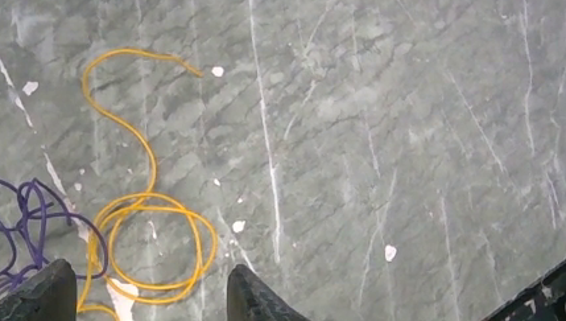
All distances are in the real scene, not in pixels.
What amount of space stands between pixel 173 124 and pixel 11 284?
0.128 metres

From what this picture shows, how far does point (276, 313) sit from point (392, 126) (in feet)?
1.025

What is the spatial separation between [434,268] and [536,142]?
0.450 ft

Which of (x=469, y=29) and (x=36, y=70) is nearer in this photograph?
(x=36, y=70)

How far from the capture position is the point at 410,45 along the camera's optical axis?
1.401ft

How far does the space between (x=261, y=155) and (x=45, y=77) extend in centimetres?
13.6

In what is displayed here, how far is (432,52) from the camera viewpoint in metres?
0.435

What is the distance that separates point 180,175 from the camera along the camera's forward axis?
0.326 metres

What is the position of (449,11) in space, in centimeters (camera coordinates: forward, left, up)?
(45.0, -11.6, 10.7)

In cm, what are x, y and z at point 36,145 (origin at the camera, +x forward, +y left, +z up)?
(29.0, 13.3, 0.9)

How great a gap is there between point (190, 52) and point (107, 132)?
7.3 centimetres

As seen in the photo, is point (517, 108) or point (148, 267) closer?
point (148, 267)

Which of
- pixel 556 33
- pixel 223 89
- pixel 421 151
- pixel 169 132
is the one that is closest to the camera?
pixel 169 132

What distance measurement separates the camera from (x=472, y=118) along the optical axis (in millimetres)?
440

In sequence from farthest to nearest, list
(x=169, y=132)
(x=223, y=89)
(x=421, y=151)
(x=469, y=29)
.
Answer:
(x=469, y=29) > (x=421, y=151) > (x=223, y=89) > (x=169, y=132)

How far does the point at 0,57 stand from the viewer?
291 mm

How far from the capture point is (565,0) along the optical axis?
1.677 ft

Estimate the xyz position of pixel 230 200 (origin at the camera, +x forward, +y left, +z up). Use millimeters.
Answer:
(338, 32, -24)

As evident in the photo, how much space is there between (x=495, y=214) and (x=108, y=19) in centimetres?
29.5

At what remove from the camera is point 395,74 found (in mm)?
415

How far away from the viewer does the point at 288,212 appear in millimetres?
355

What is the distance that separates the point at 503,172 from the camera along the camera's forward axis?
1.453ft

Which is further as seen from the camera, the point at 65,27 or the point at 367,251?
the point at 367,251
